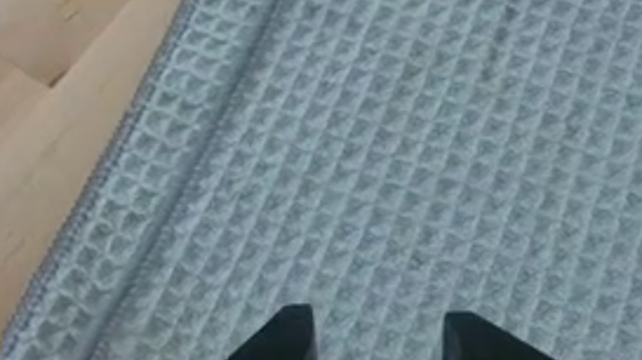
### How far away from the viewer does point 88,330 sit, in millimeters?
About 192 mm

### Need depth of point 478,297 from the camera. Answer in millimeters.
About 194 mm

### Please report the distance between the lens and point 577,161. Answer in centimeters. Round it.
About 21 cm

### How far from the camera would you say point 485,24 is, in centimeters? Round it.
About 23 cm

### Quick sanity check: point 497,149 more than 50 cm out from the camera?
No

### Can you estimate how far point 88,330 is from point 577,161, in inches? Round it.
About 5 in

